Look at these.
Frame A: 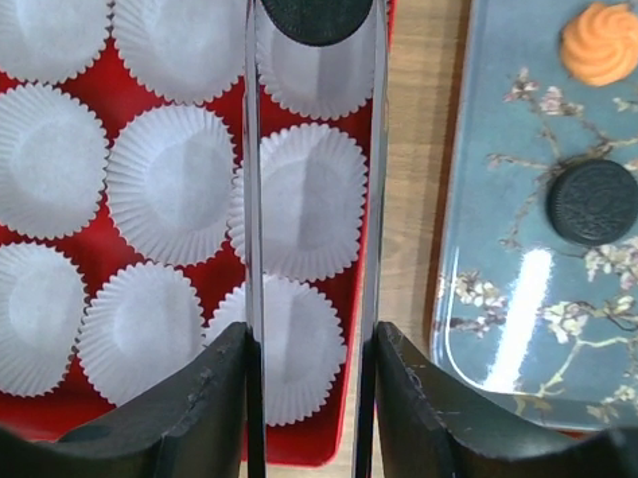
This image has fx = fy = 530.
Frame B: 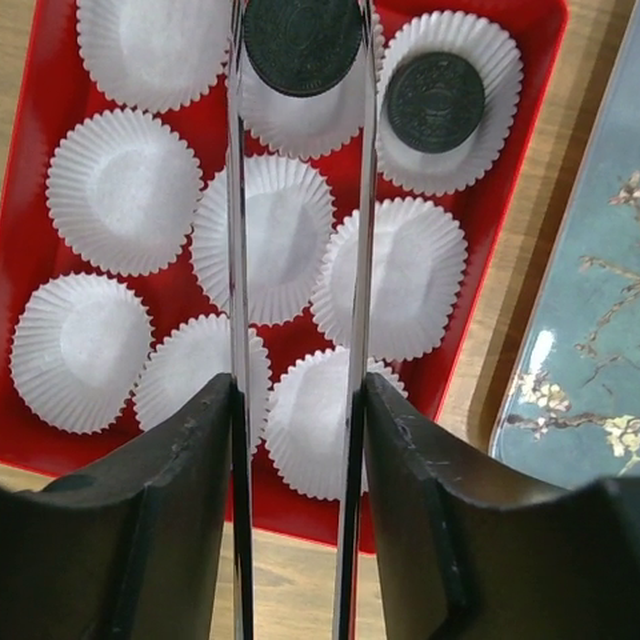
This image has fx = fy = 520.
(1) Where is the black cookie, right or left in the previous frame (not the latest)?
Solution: right
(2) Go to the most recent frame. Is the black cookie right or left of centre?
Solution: right
